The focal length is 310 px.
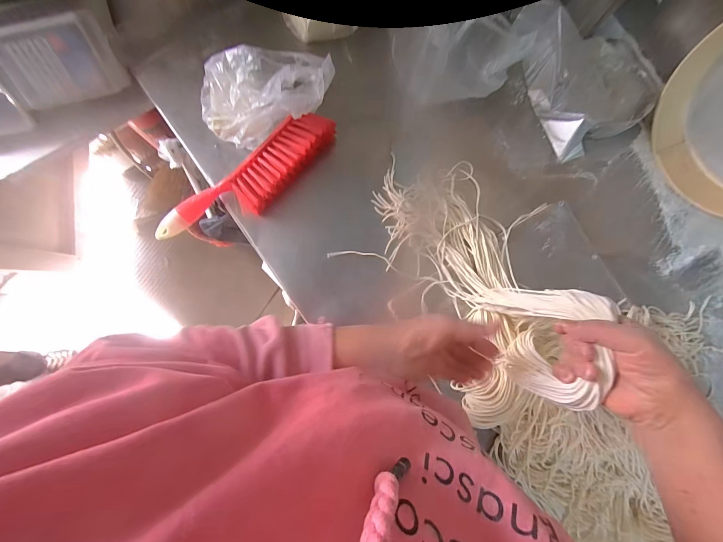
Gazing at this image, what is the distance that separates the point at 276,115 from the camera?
1.534 ft

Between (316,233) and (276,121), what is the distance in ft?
0.594

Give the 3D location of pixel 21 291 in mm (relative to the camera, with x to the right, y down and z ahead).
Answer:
(-1345, 80, 1221)

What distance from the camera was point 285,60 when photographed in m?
0.421

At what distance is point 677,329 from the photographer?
1.767 ft

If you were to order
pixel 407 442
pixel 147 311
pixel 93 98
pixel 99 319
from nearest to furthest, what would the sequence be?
pixel 407 442 < pixel 93 98 < pixel 99 319 < pixel 147 311

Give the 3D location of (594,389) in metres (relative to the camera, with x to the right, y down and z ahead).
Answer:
(0.217, 0.110, 0.287)

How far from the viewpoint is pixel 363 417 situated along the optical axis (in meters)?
0.186

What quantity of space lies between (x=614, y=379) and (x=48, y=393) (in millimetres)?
402

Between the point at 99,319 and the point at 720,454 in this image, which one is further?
the point at 99,319

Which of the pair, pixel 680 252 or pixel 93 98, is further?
pixel 680 252

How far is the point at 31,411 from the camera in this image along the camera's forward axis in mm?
131

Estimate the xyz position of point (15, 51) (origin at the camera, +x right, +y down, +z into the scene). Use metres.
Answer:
(-0.495, -0.315, 0.441)

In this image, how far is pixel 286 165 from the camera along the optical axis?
0.457 m

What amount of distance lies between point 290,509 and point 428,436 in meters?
0.109

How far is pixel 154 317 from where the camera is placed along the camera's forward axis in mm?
2060

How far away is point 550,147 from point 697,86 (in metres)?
0.269

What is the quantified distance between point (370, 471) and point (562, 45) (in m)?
0.645

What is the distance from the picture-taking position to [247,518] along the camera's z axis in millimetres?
114

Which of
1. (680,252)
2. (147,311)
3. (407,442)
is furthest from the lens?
(147,311)

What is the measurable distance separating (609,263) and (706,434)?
367 millimetres

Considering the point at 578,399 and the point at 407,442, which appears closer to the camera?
the point at 407,442

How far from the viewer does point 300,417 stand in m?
0.171
